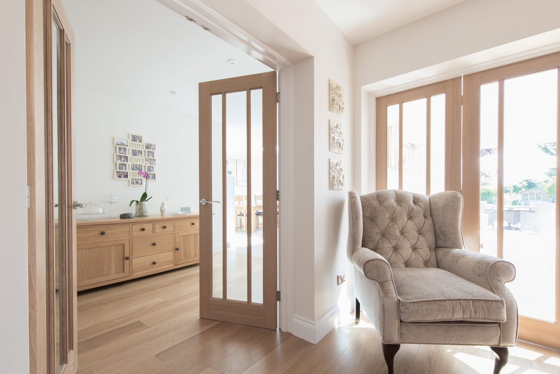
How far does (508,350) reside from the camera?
1.54 meters

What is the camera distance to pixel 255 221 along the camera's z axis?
2085 mm

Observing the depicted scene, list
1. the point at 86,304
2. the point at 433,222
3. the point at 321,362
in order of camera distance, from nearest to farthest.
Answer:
the point at 321,362
the point at 433,222
the point at 86,304

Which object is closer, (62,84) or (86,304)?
(62,84)

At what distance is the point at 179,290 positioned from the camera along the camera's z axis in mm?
2827

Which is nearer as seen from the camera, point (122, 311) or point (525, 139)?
point (525, 139)

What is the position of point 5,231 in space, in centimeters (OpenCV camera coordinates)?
(-79, 13, 74)

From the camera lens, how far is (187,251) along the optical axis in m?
3.69

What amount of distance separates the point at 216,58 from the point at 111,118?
6.38ft

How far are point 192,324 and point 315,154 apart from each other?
169 centimetres

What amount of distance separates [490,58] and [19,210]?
9.29 feet

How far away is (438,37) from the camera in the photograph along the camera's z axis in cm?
198

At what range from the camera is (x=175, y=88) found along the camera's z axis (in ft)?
11.1

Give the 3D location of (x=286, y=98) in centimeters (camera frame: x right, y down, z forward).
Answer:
(5, -70, 200)

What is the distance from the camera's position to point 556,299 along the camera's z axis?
5.40ft

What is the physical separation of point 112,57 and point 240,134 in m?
1.68

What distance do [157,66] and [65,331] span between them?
2.52 metres

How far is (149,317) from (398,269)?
2106mm

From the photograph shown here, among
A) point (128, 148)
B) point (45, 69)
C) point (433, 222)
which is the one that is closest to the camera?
point (45, 69)

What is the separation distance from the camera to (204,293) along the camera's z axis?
7.06 ft

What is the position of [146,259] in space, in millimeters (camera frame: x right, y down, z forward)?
(-1707, 932, 3248)

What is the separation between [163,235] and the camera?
135 inches

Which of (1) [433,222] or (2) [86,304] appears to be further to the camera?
(2) [86,304]
